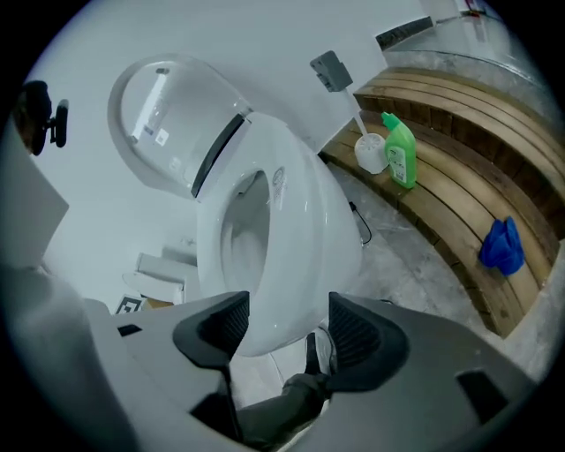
farther item, the surface at [190, 297] vs the surface at [398, 178]:
the surface at [190, 297]
nearer the camera, the surface at [331, 138] or the surface at [203, 222]:
the surface at [203, 222]
spatial distance the surface at [190, 297] to the surface at [331, 138]:
1.277 m
